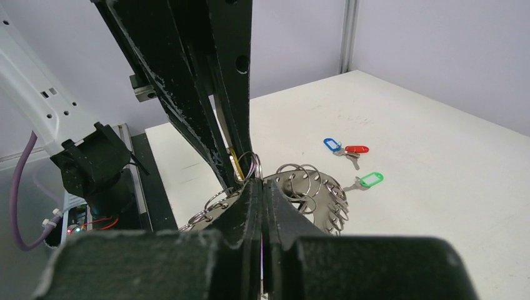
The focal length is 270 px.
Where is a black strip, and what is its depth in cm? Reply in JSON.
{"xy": [157, 202], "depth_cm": 47.0}
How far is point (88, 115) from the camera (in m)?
0.38
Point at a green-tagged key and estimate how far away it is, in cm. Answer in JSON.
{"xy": [374, 177], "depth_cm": 48.1}
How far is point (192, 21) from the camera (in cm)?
12.1
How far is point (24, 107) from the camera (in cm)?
33.3
